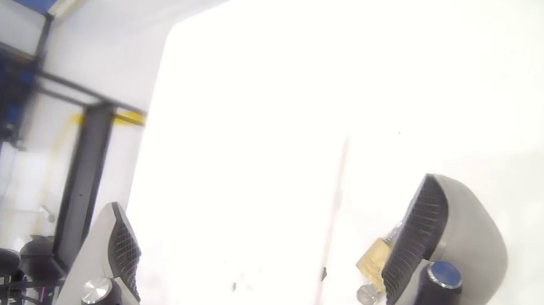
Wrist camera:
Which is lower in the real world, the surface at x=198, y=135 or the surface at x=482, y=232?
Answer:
The surface at x=198, y=135 is lower.
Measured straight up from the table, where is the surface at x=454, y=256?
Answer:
Its height is 16.6 cm.
